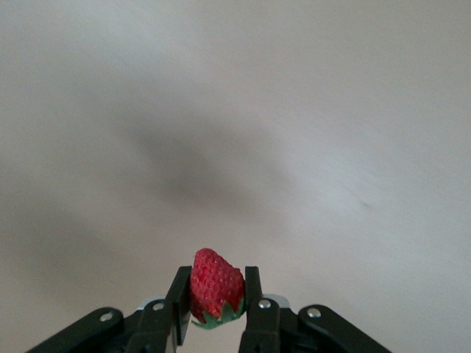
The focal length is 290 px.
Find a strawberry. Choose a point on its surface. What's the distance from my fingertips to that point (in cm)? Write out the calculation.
Where the fingertips would meet: pixel (218, 281), depth ≈ 16.4 cm
Strawberry: pixel (216, 282), depth ≈ 13.4 cm
Forward = object depth − fingertip depth = 13.4 − 16.4 = -3.0 cm
Right of the fingertips ≈ 0.1 cm
Down from the fingertips ≈ -1.0 cm
Straight-line distance = √(forward² + right² + down²) = √((-3.0)² + 0.1² + (-1.0)²) = 3.2 cm
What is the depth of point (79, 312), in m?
0.306
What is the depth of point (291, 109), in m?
0.268
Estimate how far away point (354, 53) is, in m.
0.257
